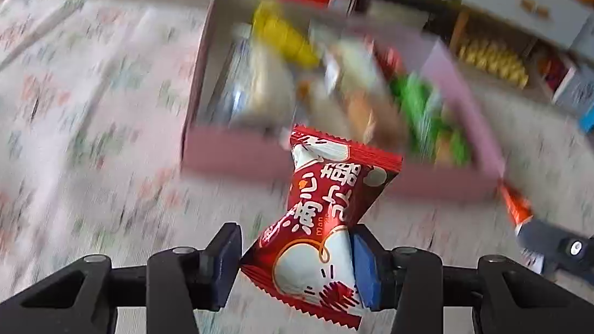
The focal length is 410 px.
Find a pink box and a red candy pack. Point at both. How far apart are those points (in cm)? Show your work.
Pink box: pixel (217, 150), depth ≈ 24.7 cm
Red candy pack: pixel (298, 261), depth ≈ 13.0 cm
Difference in the image plane ≈ 5.9 cm
Depth difference = 24.7 - 13.0 = 11.7 cm
Distance = √(difference in the image plane² + depth difference²) = √(5.9² + 11.7²) = 13.1 cm
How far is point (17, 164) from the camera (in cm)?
22.7
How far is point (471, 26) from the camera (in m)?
1.245
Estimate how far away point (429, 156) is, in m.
0.293
